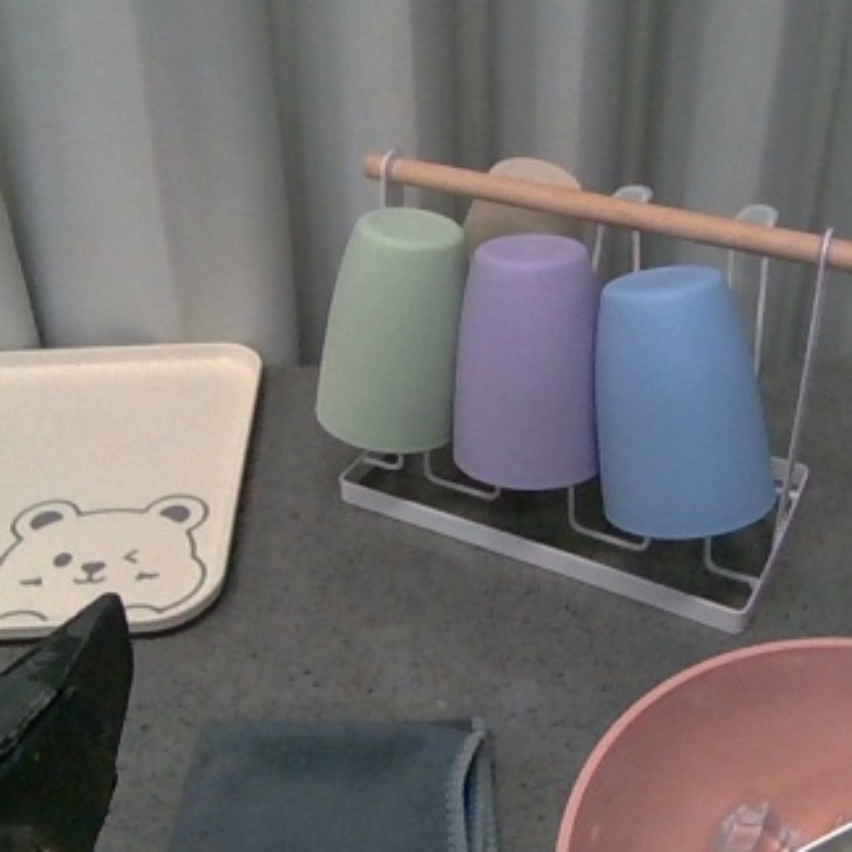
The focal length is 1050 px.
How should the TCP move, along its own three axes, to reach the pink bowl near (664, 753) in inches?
2.4 in right, 8.0 in down and 6.3 in forward
